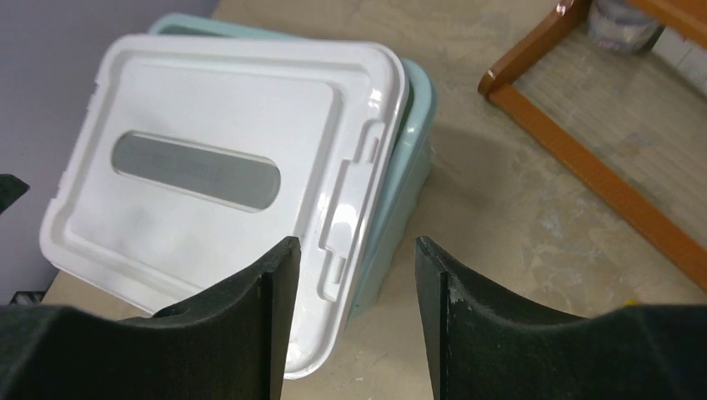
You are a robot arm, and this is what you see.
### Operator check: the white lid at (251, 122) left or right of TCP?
left

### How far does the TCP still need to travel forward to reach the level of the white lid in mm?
120

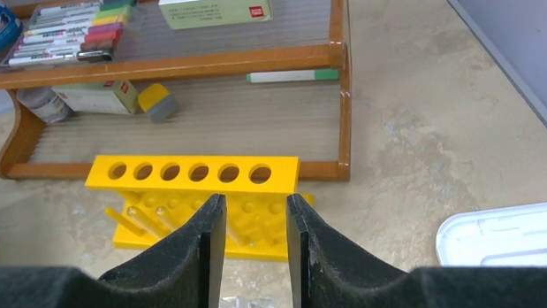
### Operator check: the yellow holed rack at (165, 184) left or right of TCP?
left

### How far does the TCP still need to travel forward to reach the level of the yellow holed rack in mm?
139

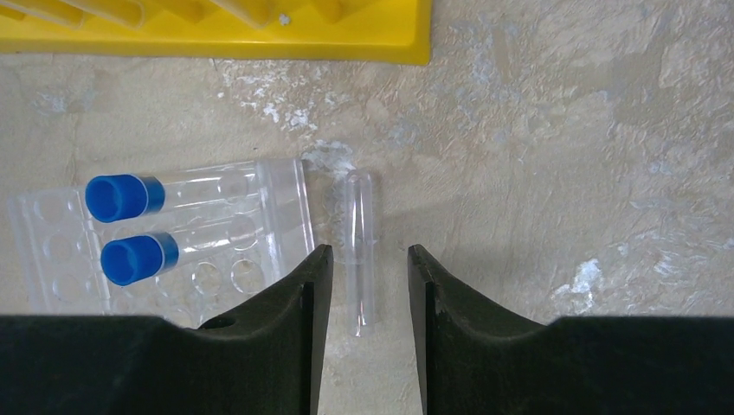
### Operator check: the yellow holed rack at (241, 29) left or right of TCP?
left

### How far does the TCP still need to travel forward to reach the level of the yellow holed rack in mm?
79

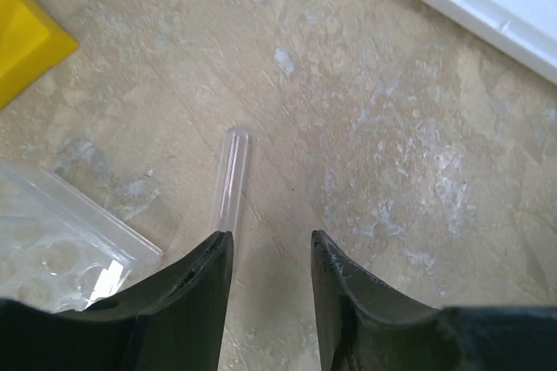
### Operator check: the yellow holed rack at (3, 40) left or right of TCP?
left

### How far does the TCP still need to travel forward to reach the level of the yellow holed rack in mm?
88

